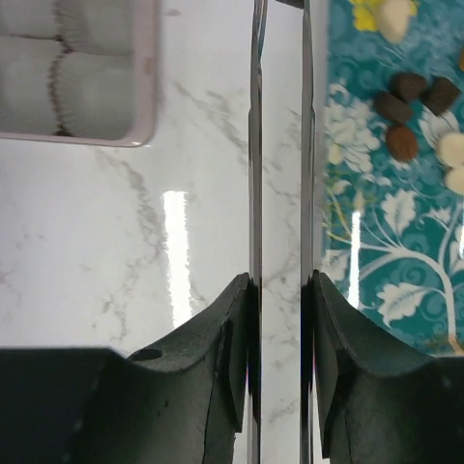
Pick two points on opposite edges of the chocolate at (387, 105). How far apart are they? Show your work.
Actual span ≈ 3.4 cm
Opposite edges: (375, 99), (409, 118)
Span in pixels = √((409 - 375)² + (118 - 99)²) = 39 px
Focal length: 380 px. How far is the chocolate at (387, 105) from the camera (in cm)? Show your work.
Depth = focal length × actual span / span in pixels = 380 × 3.4 / 39 = 33.1 cm
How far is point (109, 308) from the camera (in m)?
0.352
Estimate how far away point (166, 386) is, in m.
0.045
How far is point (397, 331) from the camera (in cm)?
38.8
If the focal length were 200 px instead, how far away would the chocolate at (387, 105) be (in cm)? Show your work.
Depth = focal length × actual span / span in pixels = 200 × 3.4 / 39 = 17.4 cm
